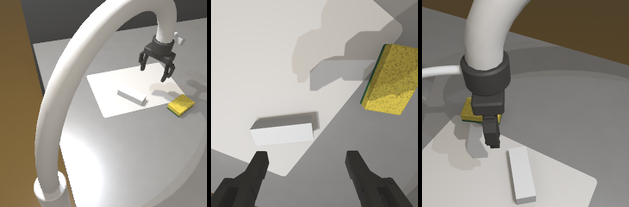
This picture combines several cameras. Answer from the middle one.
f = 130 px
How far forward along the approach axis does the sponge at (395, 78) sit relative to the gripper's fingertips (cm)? ~8.9 centimeters.
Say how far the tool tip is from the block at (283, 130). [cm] ~10.5 centimeters.
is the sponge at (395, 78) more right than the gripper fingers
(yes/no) Yes.
